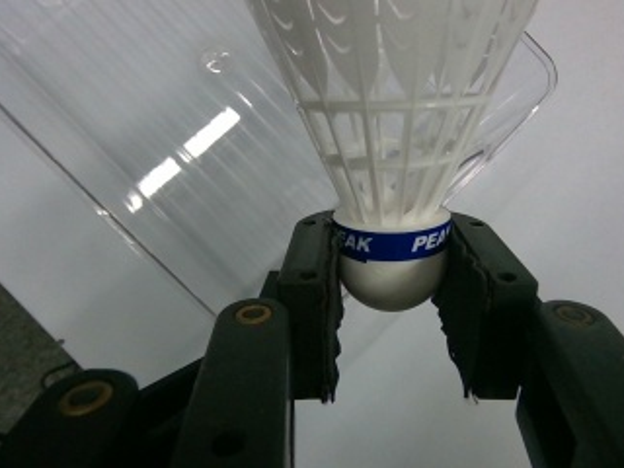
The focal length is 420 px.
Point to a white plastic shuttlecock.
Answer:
(394, 127)

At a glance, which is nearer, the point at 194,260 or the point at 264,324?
the point at 264,324

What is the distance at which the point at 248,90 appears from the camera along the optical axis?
227 millimetres

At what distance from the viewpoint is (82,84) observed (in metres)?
0.224

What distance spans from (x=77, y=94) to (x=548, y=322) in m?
0.239

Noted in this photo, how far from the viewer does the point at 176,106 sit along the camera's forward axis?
0.225m

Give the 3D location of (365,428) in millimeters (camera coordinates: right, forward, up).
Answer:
(28, 218, -101)

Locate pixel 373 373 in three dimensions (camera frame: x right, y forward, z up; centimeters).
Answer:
(3.2, 21.9, -7.3)

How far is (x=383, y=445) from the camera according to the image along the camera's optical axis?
0.714 feet

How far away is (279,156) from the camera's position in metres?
0.225

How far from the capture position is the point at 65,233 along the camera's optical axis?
22.0 centimetres

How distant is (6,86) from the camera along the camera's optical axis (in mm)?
223

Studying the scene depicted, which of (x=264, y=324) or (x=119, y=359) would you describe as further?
(x=119, y=359)

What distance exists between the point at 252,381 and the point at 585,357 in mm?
47

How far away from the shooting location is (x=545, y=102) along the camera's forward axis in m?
0.232

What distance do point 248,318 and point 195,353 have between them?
0.523 feet

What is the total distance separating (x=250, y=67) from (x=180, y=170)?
0.217 ft
